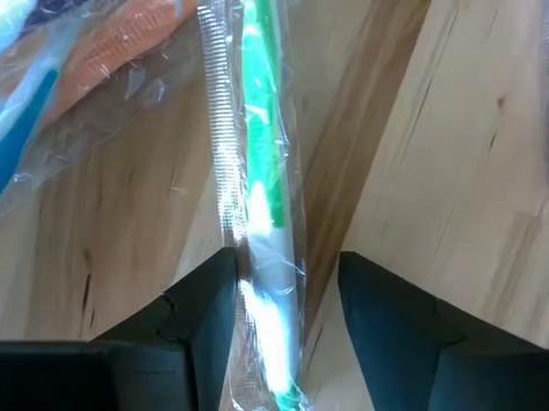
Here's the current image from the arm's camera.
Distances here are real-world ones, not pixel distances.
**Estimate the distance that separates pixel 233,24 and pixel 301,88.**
roughly 23 millimeters

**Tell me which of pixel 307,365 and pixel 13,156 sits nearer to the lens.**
That would be pixel 13,156.

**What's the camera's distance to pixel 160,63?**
The depth is 92 millimeters.

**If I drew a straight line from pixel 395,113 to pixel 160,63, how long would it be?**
About 63 millimeters.

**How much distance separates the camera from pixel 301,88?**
Estimated at 99 millimeters.

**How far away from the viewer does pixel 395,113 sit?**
It's about 103 millimeters away.

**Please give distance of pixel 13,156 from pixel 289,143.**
Estimated: 65 millimeters.

